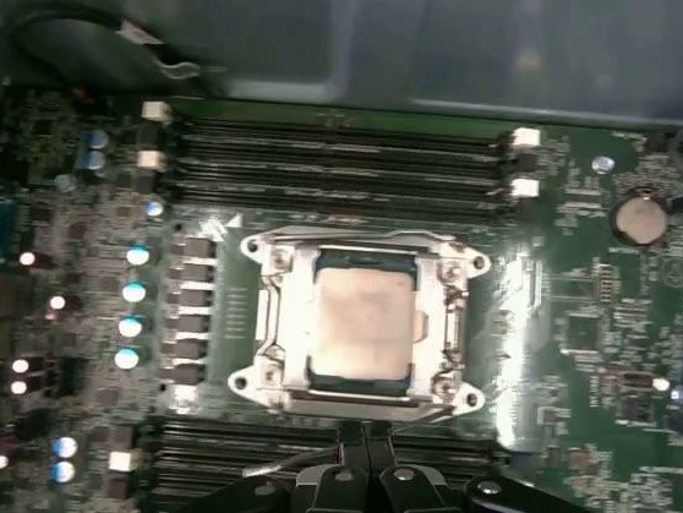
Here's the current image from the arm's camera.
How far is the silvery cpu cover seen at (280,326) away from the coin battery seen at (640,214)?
About 155 millimeters

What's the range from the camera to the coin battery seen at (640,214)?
About 202 millimeters

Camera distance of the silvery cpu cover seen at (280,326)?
About 194 millimeters

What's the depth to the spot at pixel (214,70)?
About 194 millimeters

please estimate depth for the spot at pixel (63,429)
About 192 millimeters

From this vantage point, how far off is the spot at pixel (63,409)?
About 193 millimeters

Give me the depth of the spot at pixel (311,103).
About 209 millimeters

